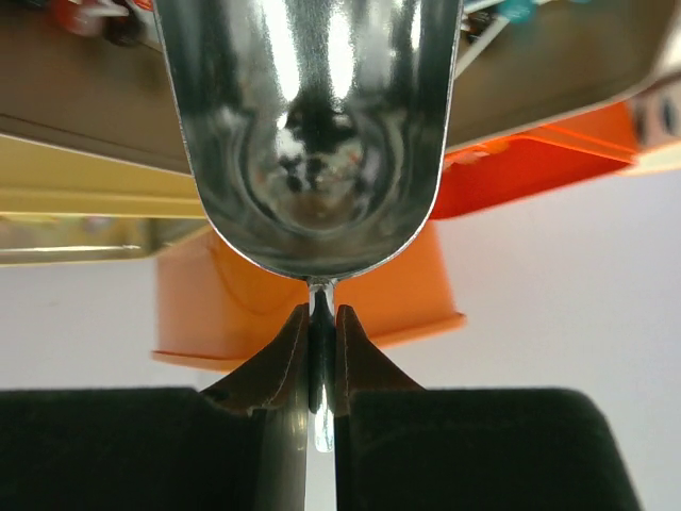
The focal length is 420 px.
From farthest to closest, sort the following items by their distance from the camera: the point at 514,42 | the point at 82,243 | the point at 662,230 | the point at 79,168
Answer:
the point at 662,230 > the point at 82,243 > the point at 79,168 > the point at 514,42

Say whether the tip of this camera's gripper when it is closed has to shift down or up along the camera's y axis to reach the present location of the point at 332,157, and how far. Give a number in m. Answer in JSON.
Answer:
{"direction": "up", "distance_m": 0.045}

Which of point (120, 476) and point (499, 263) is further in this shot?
point (499, 263)

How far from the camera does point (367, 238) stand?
0.384 ft

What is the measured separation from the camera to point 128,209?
247 mm

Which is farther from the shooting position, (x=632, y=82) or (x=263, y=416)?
(x=632, y=82)

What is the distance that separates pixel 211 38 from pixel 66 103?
0.120 metres

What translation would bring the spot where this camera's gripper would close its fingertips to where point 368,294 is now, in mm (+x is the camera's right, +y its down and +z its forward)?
(28, 12, 210)

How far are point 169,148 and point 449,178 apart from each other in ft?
0.998

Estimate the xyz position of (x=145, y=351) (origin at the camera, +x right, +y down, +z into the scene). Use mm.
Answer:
(-364, 172, 762)

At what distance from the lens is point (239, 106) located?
101 mm

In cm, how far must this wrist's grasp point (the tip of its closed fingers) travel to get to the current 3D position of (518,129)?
11.7

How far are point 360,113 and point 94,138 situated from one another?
133mm

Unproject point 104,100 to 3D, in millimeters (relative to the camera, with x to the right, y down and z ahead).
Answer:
(-104, -68, 180)

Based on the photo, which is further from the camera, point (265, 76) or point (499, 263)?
point (499, 263)

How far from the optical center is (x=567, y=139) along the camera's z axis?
0.229m

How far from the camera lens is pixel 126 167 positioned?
0.824ft

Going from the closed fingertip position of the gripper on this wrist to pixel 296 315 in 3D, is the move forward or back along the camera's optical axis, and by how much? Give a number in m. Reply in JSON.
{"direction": "back", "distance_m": 0.020}

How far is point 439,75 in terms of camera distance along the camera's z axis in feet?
0.327

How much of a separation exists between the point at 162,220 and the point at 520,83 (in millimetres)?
332

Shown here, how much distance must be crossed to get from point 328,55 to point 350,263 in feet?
0.175

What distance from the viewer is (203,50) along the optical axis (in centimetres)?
9.6

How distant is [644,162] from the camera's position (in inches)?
13.06

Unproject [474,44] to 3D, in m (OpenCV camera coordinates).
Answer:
(0.058, -0.094, 0.182)

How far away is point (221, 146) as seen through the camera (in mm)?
105

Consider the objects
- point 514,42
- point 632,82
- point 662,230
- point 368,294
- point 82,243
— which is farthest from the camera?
point 662,230

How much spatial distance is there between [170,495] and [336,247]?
0.091 m
